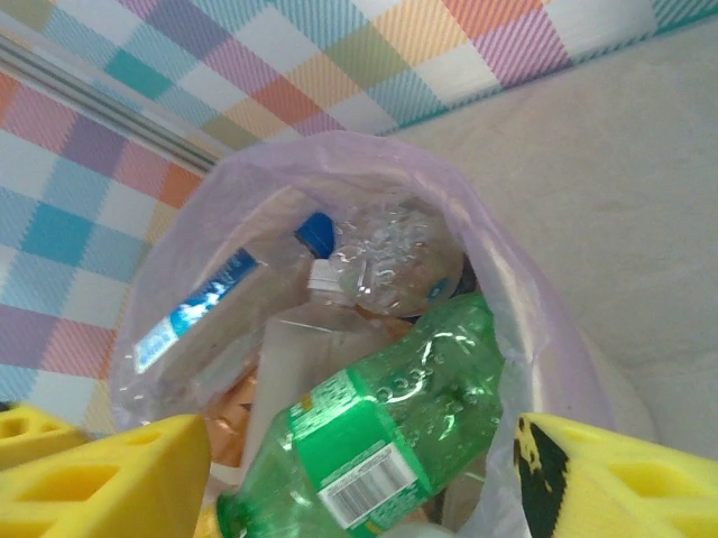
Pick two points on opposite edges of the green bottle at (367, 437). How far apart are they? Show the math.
Real span ≈ 5.6 cm
Edges: (327, 380), (416, 507)
Apparent span = √((416 - 327)² + (507 - 380)²) = 155 px
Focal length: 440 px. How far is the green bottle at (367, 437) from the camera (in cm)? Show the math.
Distance = focal length × real span / apparent span = 440 × 5.6 / 155 = 15.9 cm
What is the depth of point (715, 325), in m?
0.34
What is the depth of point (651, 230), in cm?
39.7
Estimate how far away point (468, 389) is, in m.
0.16
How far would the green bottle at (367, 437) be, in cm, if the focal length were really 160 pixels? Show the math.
Distance = focal length × real span / apparent span = 160 × 5.6 / 155 = 5.8 cm
